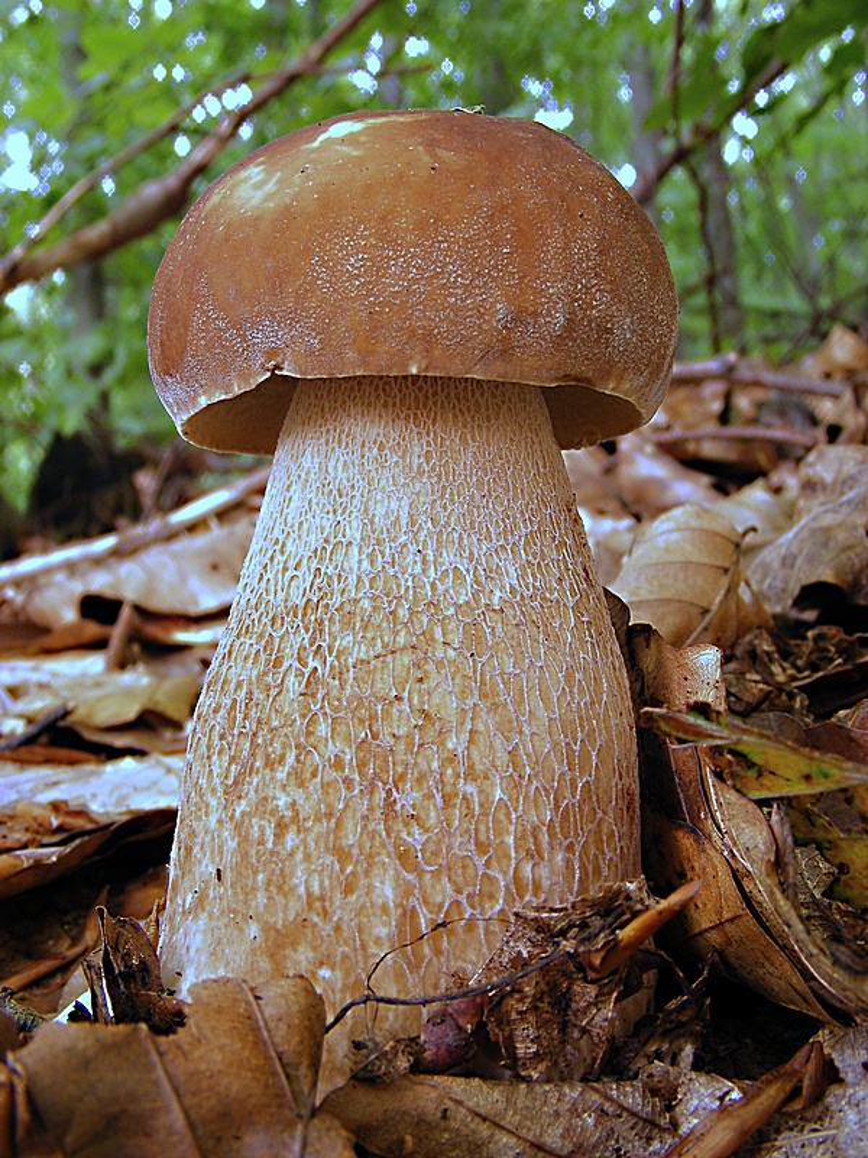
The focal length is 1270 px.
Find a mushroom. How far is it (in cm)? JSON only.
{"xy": [410, 544], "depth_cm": 20.6}
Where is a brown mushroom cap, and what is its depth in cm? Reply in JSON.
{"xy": [413, 275], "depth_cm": 19.2}
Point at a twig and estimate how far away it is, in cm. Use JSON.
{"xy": [754, 377], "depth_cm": 38.2}
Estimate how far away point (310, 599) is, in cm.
20.7
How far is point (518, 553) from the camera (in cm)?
20.9
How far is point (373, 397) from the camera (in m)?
0.210
